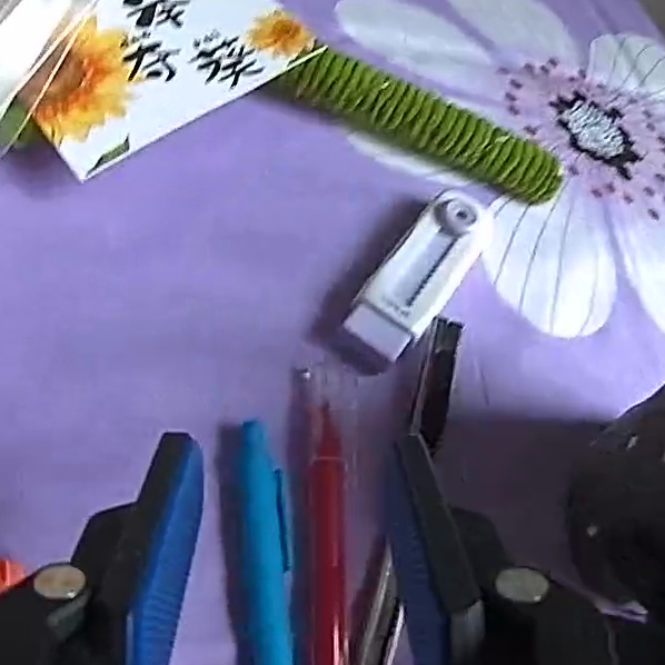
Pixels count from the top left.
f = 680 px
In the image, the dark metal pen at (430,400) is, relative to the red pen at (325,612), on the right.
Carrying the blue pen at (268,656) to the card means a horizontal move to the left in the frame.
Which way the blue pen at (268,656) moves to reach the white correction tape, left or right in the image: right.
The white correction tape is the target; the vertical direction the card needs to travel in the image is down.
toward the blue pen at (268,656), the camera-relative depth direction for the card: closer
